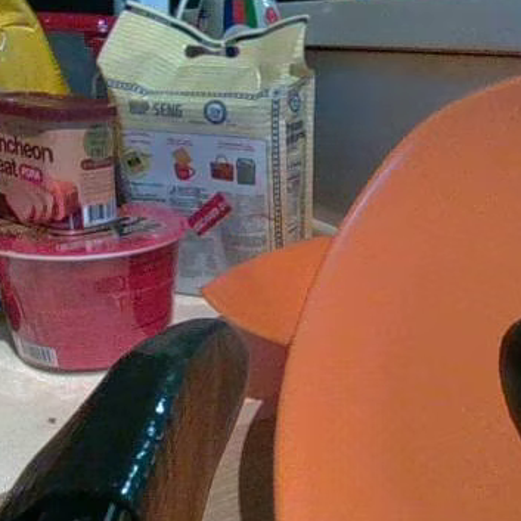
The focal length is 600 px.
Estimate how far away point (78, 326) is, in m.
0.376
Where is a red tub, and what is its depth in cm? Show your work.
Location: (86, 295)
Edge pixels: (3, 300), (173, 280)
Span in the image = √((173 − 3)² + (300 − 280)²) = 171 px
Physical span ≈ 10.5 cm
Distance = focal length × physical span ÷ span in the image = 600 × 10.5 ÷ 171 = 36.8 cm
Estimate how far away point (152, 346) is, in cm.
8.3
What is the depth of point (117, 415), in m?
0.068
